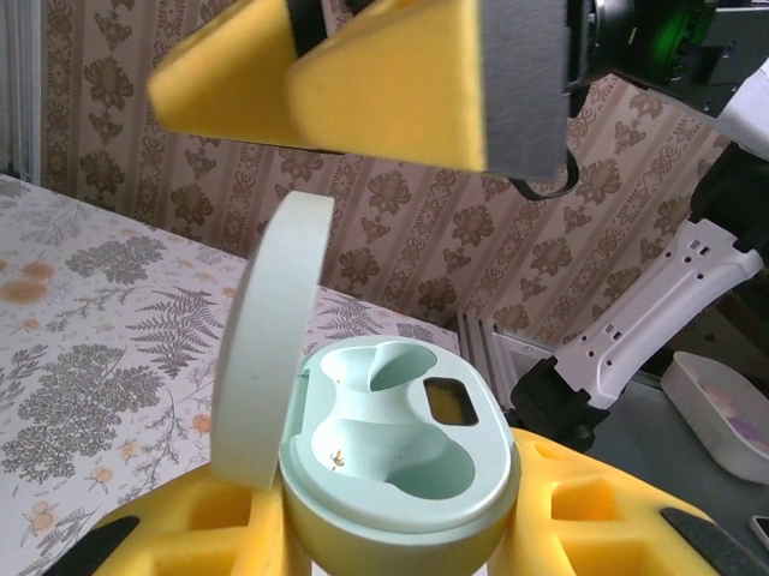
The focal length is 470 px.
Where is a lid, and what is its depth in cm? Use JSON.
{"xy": [270, 311], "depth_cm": 6.2}
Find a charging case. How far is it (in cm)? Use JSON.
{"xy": [386, 432], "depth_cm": 7.9}
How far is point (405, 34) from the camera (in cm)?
8.4
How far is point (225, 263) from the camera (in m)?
0.680
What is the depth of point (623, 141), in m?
0.662
